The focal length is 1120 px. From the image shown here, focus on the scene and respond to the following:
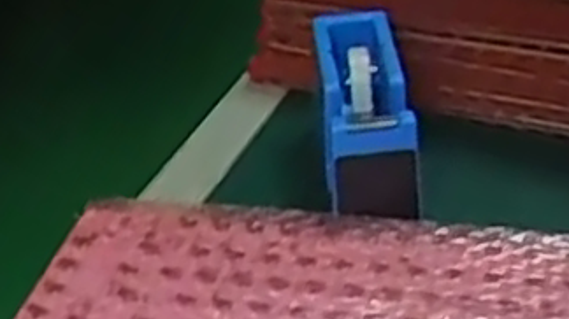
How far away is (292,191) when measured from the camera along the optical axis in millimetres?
712

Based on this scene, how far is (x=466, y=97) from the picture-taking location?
0.70 metres

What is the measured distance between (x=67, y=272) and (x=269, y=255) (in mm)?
106

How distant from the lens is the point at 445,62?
0.70 metres

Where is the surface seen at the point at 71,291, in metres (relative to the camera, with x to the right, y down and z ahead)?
(-0.109, 0.068, 0.568)

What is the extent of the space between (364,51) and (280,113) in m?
0.12

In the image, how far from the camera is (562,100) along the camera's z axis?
2.210ft

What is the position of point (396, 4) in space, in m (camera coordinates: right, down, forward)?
(0.069, -0.096, 0.693)

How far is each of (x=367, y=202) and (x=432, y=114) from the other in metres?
0.14

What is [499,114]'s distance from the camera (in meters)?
0.70

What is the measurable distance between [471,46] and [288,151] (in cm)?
13.2

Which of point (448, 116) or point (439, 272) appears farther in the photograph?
point (448, 116)

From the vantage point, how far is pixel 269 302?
539 mm

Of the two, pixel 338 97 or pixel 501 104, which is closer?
pixel 338 97

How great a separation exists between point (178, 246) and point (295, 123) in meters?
0.17

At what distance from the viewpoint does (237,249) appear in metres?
0.58

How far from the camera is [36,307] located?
55.9 centimetres

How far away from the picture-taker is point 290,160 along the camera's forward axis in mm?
714

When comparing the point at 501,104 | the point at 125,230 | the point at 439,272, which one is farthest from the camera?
the point at 501,104

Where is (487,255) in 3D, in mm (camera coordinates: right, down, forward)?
(101, 48, 551)

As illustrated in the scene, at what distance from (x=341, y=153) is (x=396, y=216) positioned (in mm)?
45

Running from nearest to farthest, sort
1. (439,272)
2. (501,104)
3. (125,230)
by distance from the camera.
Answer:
(439,272) → (125,230) → (501,104)

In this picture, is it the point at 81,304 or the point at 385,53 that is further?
the point at 385,53
